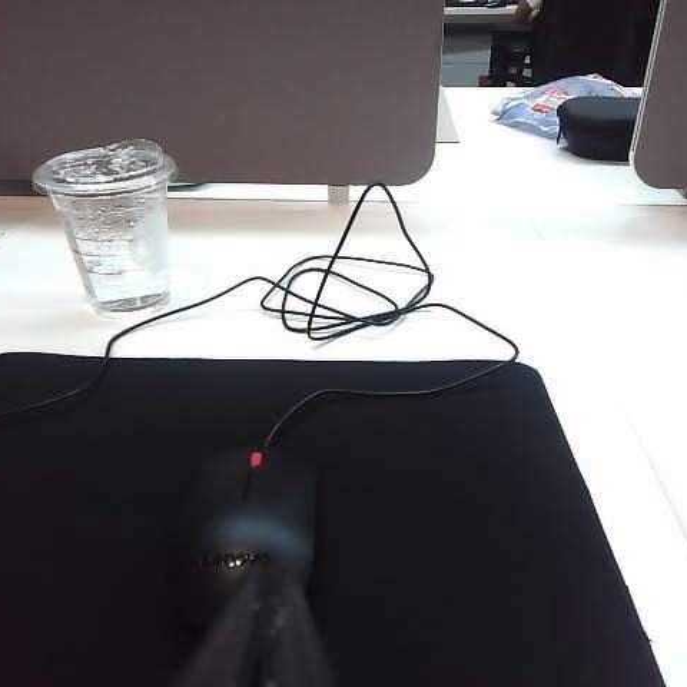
lateral gap from the gripper to the mouse @ <245, 523>: Left: 3.0 cm
approach-axis distance from the jaw tips to the mouse @ <245, 523>: 12.1 cm
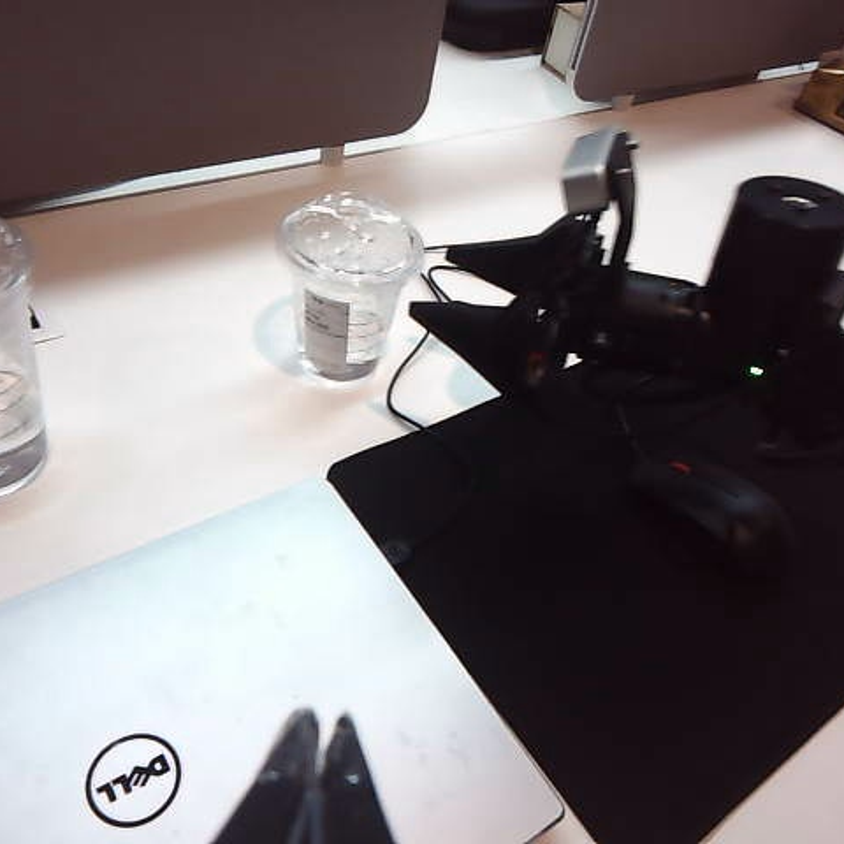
lateral gap from the gripper to the silver laptop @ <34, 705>: Left: 16.3 cm
approach-axis distance from the jaw tips to the silver laptop: 19.6 cm
